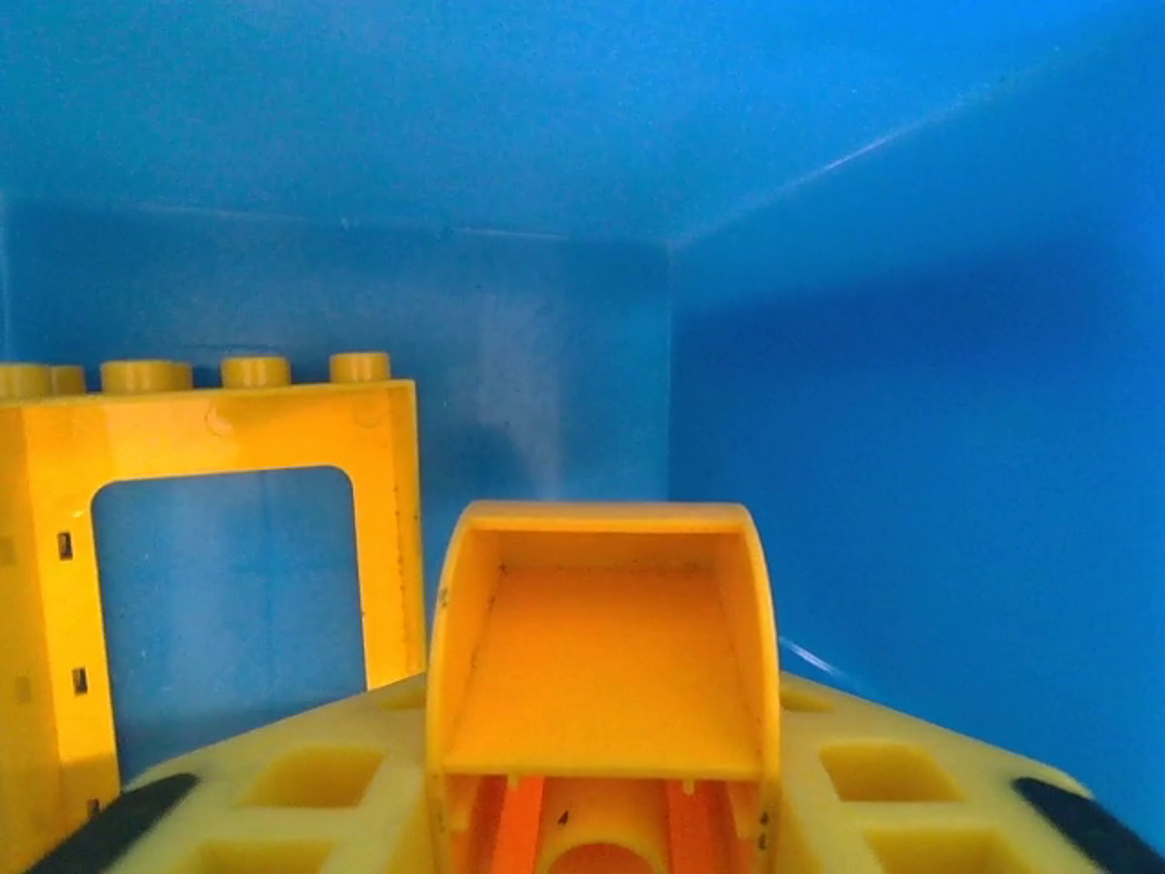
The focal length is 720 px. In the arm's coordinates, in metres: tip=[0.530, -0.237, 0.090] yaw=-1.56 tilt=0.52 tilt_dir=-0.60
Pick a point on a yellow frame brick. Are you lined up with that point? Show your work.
Yellow frame brick: pixel (239, 457)
Where the gripper would land: (601, 706)
Error right in the image ~ -0.051 m
Error up in the image ~ 0.031 m
Image right, in the arm's axes = (cos(yaw), sin(yaw)) = (cos(-1.56), sin(-1.56)) = (0.011, -1.000)
Image up, in the arm's axes = (-sin(yaw), cos(yaw)) = (1.000, 0.011)
Move = error right * image right + error up * image up = -0.051 * (0.011, -1.000) + 0.031 * (1.000, 0.011) = (0.030, 0.051) m
Goal = tip + move = (0.530, -0.237) + (0.030, 0.051) = (0.560, -0.186) m
Length of the move = sqrt(0.030**2 + 0.051**2) = 0.059 m
Lined up (within 0.02 m)? 0.059 >= 0.02, so no
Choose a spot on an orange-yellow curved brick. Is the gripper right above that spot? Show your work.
Orange-yellow curved brick: pixel (601, 676)
Where the gripper would land: (601, 706)
Error right in the image ~ -0.006 m
Error up in the image ~ 0.011 m
Image right, in the arm's axes = (cos(yaw), sin(yaw)) = (cos(-1.56), sin(-1.56)) = (0.011, -1.000)
Image up, in the arm's axes = (-sin(yaw), cos(yaw)) = (1.000, 0.011)
Move = error right * image right + error up * image up = -0.006 * (0.011, -1.000) + 0.011 * (1.000, 0.011) = (0.011, 0.006) m
Goal = tip + move = (0.530, -0.237) + (0.011, 0.006) = (0.541, -0.231) m
Length of the move = sqrt(0.011**2 + 0.006**2) = 0.013 m
Lined up (within 0.02 m)? 0.013 < 0.02, so yes
